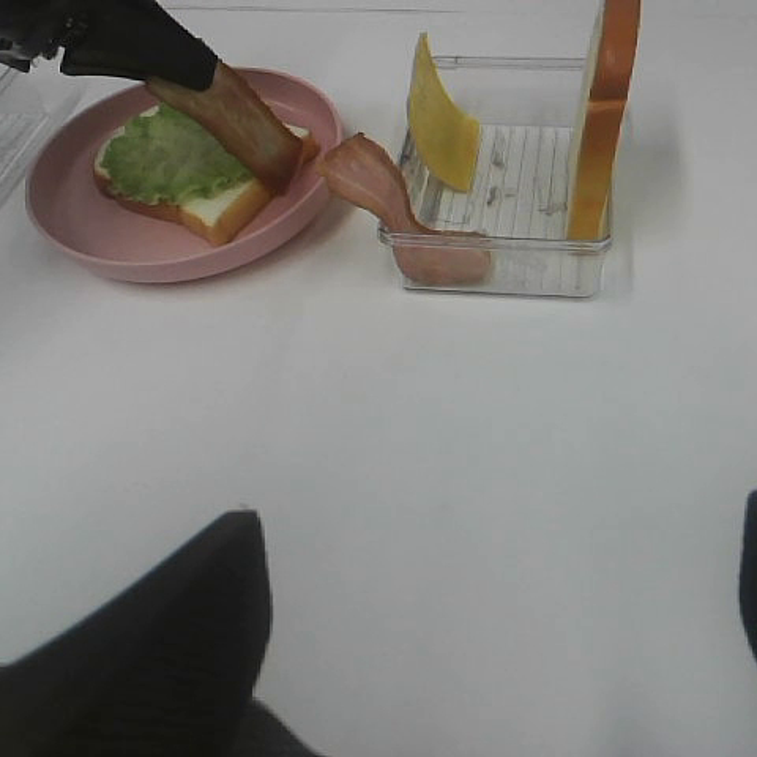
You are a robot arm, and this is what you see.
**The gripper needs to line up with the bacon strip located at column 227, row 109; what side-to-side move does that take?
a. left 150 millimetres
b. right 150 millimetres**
a

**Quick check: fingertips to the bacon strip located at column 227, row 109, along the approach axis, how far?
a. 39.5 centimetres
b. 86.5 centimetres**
a

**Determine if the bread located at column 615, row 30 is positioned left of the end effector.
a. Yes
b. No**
b

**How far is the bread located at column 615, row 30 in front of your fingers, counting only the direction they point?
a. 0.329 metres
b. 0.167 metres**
a

